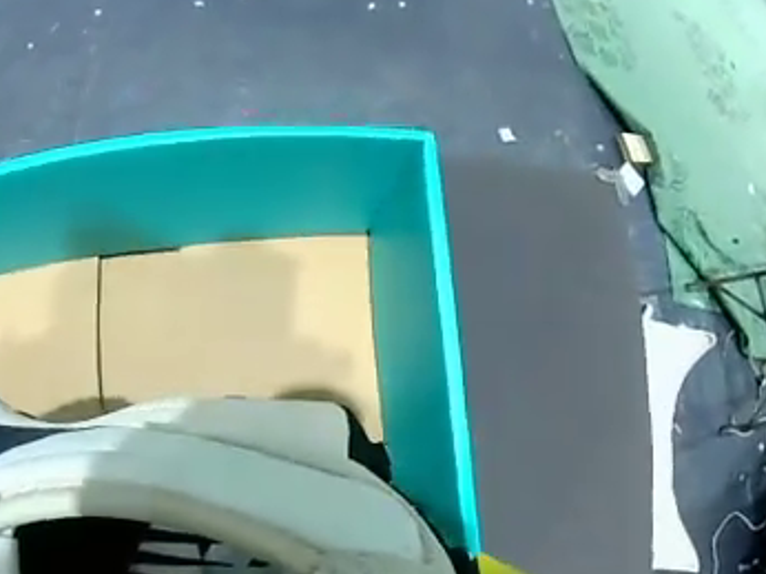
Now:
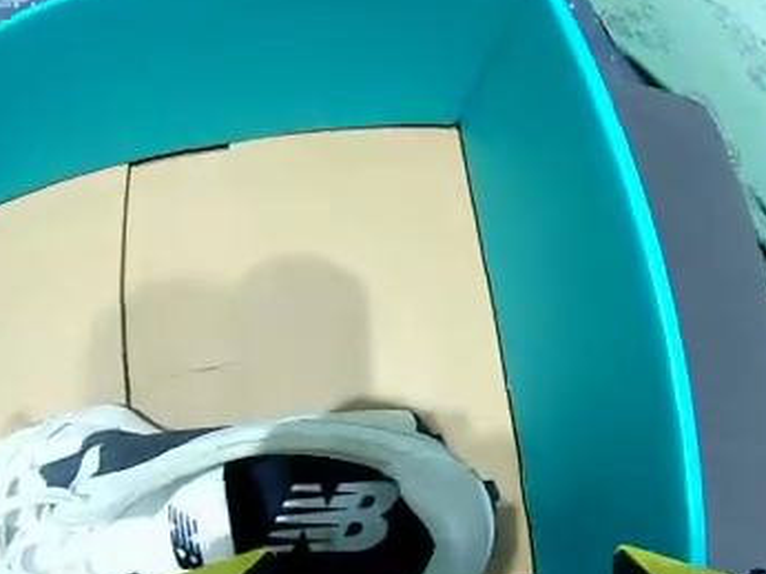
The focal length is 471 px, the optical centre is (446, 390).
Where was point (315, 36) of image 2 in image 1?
[244, 184]
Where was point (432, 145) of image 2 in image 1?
[345, 248]
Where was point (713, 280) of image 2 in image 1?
[586, 357]
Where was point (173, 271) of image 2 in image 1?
[138, 356]
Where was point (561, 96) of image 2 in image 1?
[423, 272]
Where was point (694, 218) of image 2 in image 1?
[576, 301]
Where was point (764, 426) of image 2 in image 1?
[622, 480]
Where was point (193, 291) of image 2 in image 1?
[154, 373]
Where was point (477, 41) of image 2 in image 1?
[377, 184]
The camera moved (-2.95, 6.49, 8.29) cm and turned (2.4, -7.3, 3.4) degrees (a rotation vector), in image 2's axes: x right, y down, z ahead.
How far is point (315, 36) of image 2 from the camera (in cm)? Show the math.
Match in image 1: (244, 184)
Lens distortion: too large to triangulate
Depth by eye ≈ 16.9 cm
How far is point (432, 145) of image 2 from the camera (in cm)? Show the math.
Match in image 1: (345, 248)
Lens distortion: too large to triangulate
Depth by eye ≈ 26.3 cm
